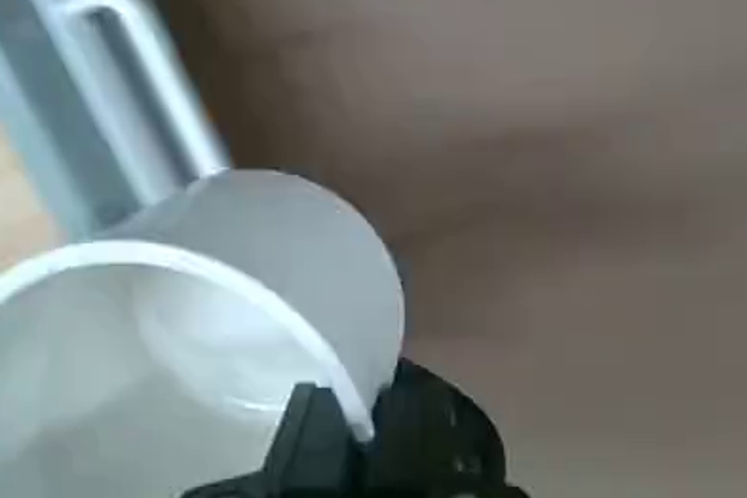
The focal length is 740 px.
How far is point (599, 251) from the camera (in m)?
0.586
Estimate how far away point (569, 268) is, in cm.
59.3
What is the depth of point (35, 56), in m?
0.289
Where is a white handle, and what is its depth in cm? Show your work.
Position in the image: (153, 172)
Edges: (80, 90), (169, 42)
Size in the image = sqrt((169 - 80)^2 + (90 - 42)^2) = 101 px
True size ≈ 4.2 cm
Distance = focal length * true size / size in the image = 740 * 4.2 / 101 = 30.8 cm
